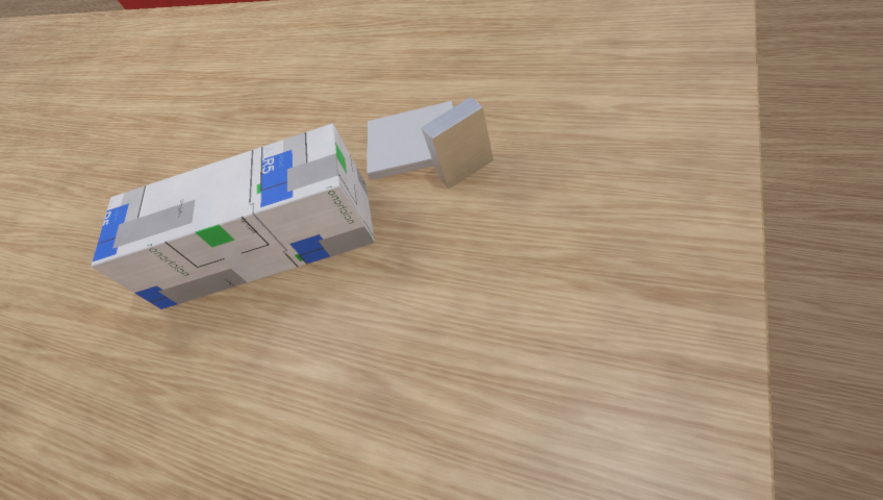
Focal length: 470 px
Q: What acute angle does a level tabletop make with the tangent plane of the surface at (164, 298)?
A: about 90 degrees
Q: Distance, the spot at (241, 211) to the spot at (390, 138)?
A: about 0.187 meters
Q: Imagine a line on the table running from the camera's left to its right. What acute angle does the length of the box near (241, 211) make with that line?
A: about 12 degrees
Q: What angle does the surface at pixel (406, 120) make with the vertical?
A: about 90 degrees
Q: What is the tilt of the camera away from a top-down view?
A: about 36 degrees
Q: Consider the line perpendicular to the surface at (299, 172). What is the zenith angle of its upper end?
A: about 0 degrees
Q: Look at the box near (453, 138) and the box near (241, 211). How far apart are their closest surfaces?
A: about 0.075 meters
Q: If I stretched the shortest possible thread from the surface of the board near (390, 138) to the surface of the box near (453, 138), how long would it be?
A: about 0.005 meters
